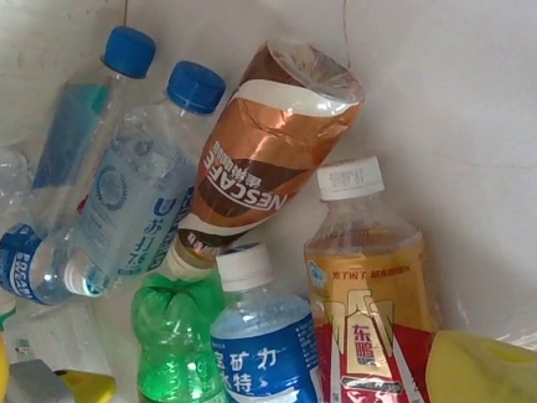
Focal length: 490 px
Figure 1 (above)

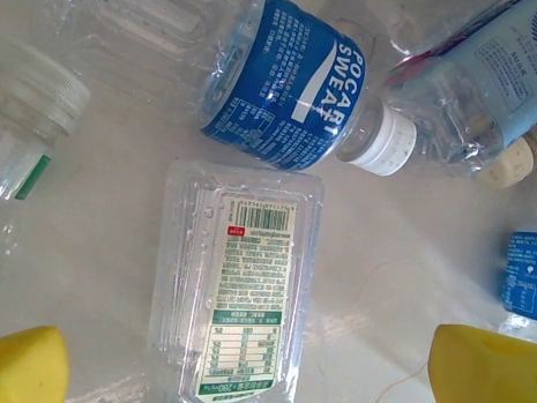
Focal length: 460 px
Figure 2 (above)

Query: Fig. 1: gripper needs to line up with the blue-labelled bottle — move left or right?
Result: left
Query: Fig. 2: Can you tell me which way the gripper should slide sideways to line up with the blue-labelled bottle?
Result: right
